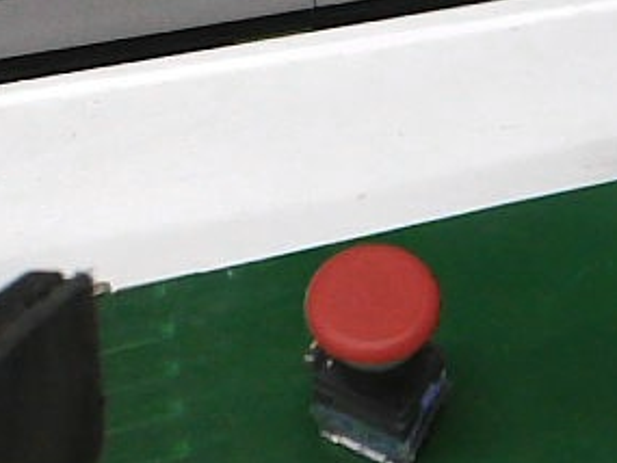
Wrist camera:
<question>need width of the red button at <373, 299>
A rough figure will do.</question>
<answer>4 cm wide.</answer>
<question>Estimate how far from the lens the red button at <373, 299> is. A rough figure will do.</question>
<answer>The red button at <373, 299> sits about 30 cm away.</answer>
